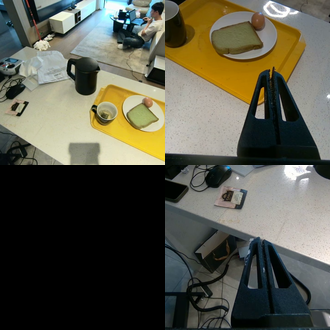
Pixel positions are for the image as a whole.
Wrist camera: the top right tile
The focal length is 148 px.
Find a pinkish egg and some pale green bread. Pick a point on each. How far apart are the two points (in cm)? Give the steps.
Pinkish egg: at (258, 19), depth ≈ 44.7 cm
Pale green bread: at (236, 37), depth ≈ 43.2 cm
Difference across the image ≈ 8.9 cm
Depth difference = 44.7 - 43.2 = 1.5 cm
Distance = sqrt(difference across the image^2 + depth difference^2) = sqrt(8.9^2 + 1.5^2) = 9.0 cm
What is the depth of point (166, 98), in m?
0.358
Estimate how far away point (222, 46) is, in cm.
40.1
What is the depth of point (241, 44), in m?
0.417
